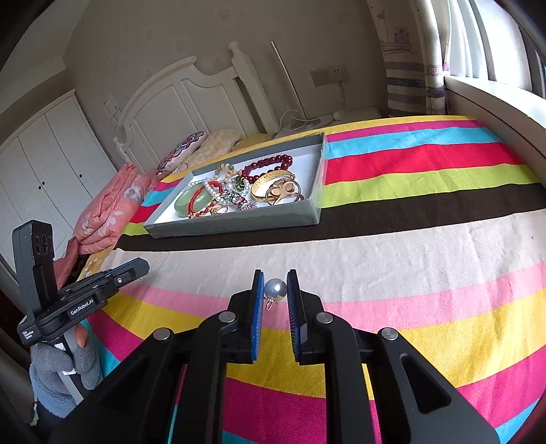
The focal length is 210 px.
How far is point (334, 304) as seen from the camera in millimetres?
139

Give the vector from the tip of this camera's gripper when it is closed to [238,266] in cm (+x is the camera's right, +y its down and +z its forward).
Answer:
(-3.7, 0.3, 7.5)

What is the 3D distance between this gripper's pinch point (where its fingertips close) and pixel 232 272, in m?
0.084

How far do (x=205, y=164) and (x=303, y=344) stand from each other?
1.794ft

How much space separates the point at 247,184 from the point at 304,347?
259mm

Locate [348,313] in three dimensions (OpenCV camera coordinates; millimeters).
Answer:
(51, 60, 129)

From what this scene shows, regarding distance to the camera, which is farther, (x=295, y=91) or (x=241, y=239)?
(x=295, y=91)

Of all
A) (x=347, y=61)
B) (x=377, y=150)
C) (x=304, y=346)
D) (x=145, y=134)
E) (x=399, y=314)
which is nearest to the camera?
(x=304, y=346)

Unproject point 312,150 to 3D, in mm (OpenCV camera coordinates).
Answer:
(60, -119, 315)

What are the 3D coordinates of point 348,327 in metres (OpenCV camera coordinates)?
(0.028, 0.038, 0.069)

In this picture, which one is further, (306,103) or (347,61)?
(306,103)

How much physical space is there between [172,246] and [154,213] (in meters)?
0.094

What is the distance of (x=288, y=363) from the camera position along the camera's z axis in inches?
4.65

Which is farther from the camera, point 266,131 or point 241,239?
point 266,131

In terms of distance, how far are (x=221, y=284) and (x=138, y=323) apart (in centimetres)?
12.9

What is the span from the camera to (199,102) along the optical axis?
105.7 cm

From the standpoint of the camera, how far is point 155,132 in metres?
1.297

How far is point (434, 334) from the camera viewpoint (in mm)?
90

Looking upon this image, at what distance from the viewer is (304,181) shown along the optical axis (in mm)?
267

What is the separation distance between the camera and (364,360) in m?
0.062

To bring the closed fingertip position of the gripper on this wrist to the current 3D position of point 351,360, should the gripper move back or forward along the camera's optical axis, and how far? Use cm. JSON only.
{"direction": "back", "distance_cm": 7.7}

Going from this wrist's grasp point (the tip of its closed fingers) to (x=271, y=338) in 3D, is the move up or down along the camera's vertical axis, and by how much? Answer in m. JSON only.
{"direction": "down", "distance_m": 0.045}

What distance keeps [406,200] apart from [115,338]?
382 millimetres

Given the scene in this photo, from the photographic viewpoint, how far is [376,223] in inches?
6.87

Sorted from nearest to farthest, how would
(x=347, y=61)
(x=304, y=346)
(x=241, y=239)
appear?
(x=304, y=346) → (x=241, y=239) → (x=347, y=61)

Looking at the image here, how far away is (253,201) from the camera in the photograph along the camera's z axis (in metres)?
0.255

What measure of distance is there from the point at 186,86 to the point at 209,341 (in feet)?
4.523
